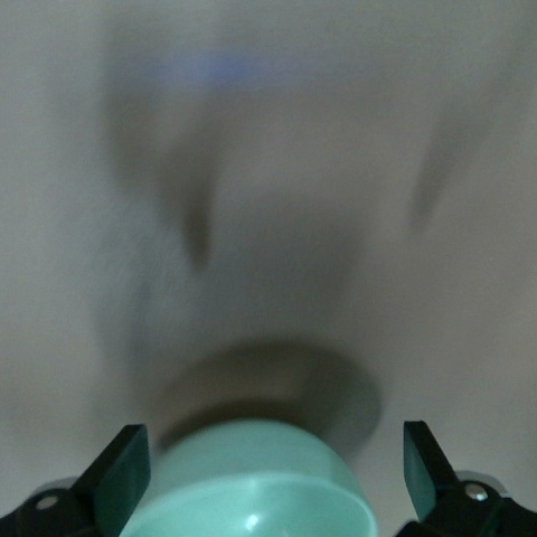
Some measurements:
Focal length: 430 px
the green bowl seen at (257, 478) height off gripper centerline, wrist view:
Down 0.038 metres
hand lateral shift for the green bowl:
Left 0.011 metres
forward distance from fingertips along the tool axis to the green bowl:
0.027 metres
